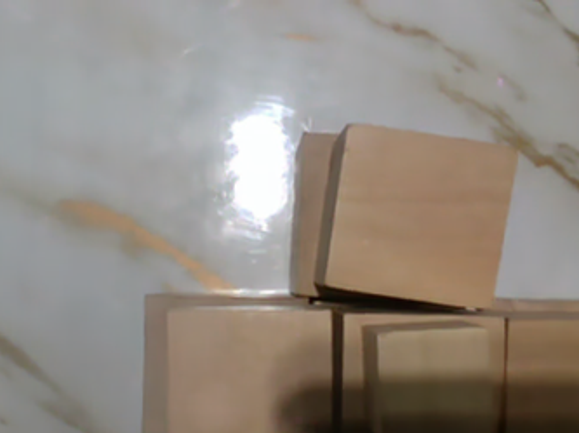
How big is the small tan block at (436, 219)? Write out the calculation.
True span ≈ 5.1 cm
Endpoints: (327, 203), (503, 230)
Apparent span = sqrt((503 - 327)^2 + (230 - 203)^2) = 178 px
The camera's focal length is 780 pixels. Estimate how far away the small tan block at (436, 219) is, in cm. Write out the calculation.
Distance from the camera = focal length * true span / apparent span = 780 * 5.1 / 178 = 22.3 cm
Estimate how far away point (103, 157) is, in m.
0.334
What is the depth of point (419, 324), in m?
0.217
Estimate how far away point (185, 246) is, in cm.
33.6
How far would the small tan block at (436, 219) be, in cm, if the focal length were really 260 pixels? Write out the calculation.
Distance from the camera = focal length * true span / apparent span = 260 * 5.1 / 178 = 7.4 cm
